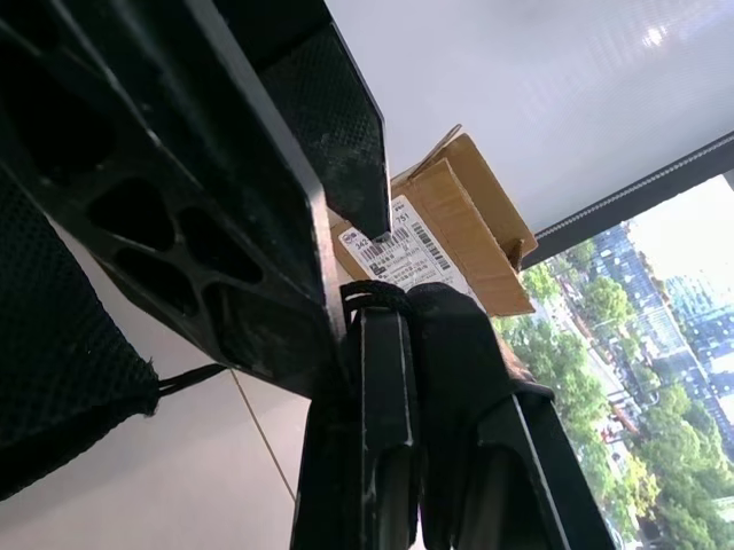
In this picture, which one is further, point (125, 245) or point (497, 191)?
point (497, 191)

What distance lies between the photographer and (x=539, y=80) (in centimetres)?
61.3

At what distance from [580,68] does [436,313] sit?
0.665 m

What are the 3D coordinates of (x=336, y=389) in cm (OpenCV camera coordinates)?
(-0.4, 1.7, 6.8)

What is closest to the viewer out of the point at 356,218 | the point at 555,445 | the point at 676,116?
the point at 555,445

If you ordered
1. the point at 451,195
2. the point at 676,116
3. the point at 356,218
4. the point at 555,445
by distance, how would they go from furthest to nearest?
1. the point at 676,116
2. the point at 451,195
3. the point at 356,218
4. the point at 555,445

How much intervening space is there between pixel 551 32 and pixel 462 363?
64.9 cm

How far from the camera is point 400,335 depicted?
68 mm

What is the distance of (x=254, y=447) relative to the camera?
0.228 meters

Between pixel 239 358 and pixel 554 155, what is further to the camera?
pixel 554 155

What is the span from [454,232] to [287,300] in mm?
263

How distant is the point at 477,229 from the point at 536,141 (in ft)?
1.410

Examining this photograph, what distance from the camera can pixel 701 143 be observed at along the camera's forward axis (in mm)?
688

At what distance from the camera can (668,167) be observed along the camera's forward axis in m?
0.707

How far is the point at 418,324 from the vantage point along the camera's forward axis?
7.1 cm

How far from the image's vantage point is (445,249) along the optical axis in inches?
12.64

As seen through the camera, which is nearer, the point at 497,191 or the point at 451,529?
the point at 451,529

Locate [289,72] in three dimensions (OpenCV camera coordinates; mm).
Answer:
(-17, -47, 106)

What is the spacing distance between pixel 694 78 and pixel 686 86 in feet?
0.040

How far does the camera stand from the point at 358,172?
11.5 centimetres

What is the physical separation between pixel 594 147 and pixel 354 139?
2.210ft

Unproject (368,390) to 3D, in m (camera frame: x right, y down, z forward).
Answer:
(0.001, 0.015, 0.059)

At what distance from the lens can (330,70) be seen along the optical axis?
0.107 meters
